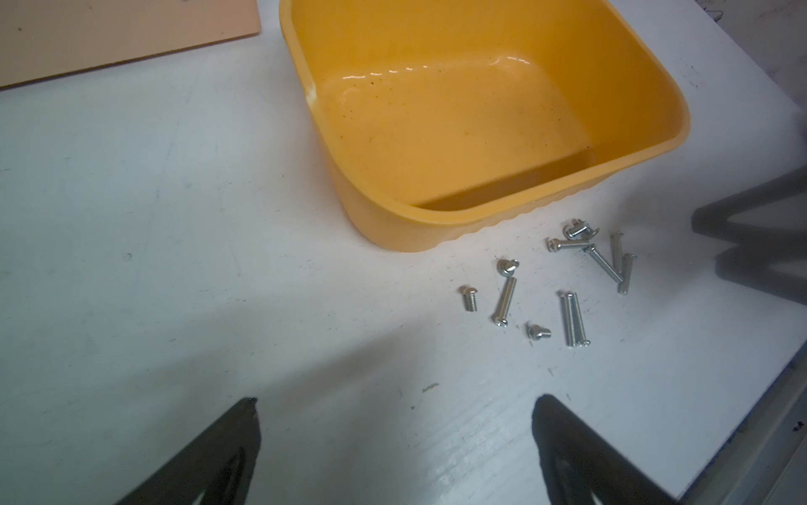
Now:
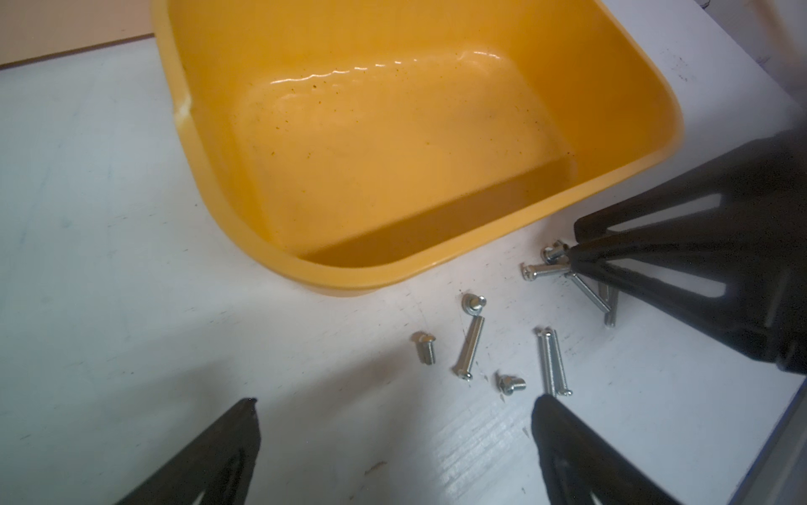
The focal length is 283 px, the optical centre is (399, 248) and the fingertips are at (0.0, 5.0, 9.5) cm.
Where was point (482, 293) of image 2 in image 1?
[514, 258]
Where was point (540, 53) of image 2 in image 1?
[564, 59]
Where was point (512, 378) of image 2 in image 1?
[540, 328]
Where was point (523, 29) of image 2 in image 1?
[551, 38]
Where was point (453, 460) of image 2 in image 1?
[490, 389]
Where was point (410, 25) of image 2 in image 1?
[455, 33]
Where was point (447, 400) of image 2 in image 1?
[486, 341]
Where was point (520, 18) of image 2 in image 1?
[548, 29]
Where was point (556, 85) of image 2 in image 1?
[578, 87]
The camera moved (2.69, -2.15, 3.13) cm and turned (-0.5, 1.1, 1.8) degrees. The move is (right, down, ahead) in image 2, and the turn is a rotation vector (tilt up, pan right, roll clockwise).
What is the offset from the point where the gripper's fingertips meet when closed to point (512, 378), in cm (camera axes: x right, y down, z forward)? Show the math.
Same point in image 1: (540, 328)
Lens distortion: small
Corrected for the turn = (540, 328) rotated by (0.5, -1.1, -1.8) degrees = (535, 320)
Shift in y = 320 - 378 = -58 px
Pixels from centre = 320 - 248 = 72 px
Depth = (focal length × move down - pixels from centre × move ahead) / shift = (283 × (-2.15) - 72 × 3.13) / (-58) = (-608.45 - 225.36) / (-58) = -833.81 / (-58) = 14.4 cm
Right of the camera ≈ 5.8 cm
Down from the camera ≈ 6.2 cm
Offset = (right, down, depth) - fingertips = (5.8, 6.2, 14.4) - (0.0, 5.0, 9.5) = (5.8, 1.2, 4.9) cm
Between the fingers? no
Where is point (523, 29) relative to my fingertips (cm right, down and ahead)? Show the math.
Same point in image 1: (551, 38)
Lens distortion: small
Corrected for the turn = (551, 38) rotated by (0.5, -1.1, -1.8) degrees = (538, 32)
Shift in x = 538 - 523 = 15 px
Pixels from centre = 538 - 399 = 139 px
Depth = (focal length × move right - pixels from centre × move ahead) / shift = (283 × 2.69 - 139 × 3.13) / 15 = (761.27 - 435.07) / 15 = 326.2 / 15 = 21.7 cm
Right of the camera ≈ 9.6 cm
Down from the camera ≈ -15.8 cm
Offset = (right, down, depth) - fingertips = (9.6, -15.8, 21.7) - (0.0, 5.0, 9.5) = (9.6, -20.8, 12.2) cm
Between the fingers? no
